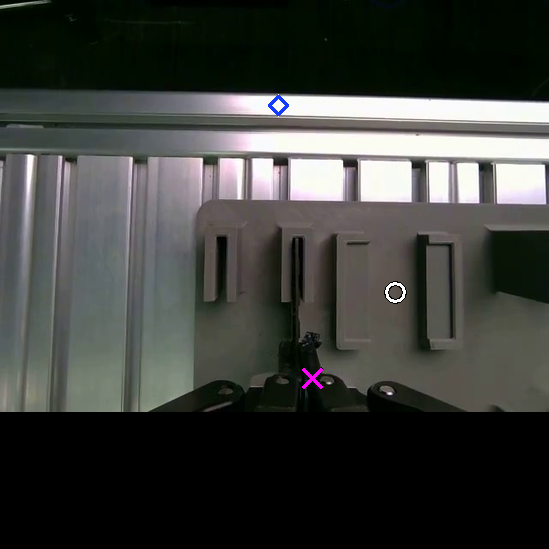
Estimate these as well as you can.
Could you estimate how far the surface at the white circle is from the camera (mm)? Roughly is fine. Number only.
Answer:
183
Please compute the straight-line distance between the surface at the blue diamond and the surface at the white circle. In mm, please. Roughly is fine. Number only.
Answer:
121
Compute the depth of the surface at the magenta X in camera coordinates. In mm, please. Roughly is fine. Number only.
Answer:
115
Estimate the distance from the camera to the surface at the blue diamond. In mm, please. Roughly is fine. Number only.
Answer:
192
